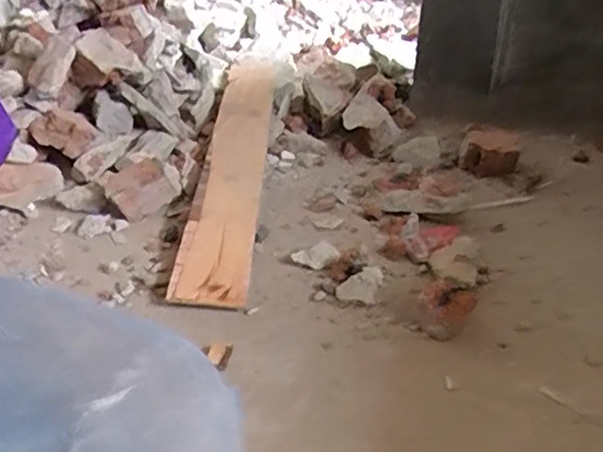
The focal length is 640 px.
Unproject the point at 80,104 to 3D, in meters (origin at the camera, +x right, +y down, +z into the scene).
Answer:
(-0.413, -0.226, 1.187)

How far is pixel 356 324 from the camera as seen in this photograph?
0.79m

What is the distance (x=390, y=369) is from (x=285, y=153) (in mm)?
555

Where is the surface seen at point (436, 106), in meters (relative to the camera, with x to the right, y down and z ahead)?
(0.270, -0.238, 1.270)

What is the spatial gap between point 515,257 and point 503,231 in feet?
0.24

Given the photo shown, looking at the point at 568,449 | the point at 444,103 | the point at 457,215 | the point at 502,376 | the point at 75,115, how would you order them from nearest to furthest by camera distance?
the point at 568,449 → the point at 502,376 → the point at 457,215 → the point at 75,115 → the point at 444,103

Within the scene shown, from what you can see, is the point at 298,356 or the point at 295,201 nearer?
the point at 298,356

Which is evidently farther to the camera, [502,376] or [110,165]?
[110,165]

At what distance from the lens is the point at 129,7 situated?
3.786 feet

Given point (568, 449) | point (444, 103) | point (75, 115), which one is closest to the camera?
point (568, 449)

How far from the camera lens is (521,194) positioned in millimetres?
1089

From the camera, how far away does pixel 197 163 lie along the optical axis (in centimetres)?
107.7

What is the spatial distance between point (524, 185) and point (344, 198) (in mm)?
314

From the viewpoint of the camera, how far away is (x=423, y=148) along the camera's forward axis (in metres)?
1.17

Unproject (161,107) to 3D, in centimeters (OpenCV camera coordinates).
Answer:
(-25.3, -21.4, 115.1)

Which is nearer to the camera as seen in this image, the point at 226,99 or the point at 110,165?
the point at 110,165

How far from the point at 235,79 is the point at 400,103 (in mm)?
348

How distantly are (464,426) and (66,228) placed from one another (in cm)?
63.9

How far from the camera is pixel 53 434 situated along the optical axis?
251mm

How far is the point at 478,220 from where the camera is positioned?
3.492 feet

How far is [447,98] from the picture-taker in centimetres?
124.2

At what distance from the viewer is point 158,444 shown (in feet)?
0.85

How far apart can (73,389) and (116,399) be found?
18mm
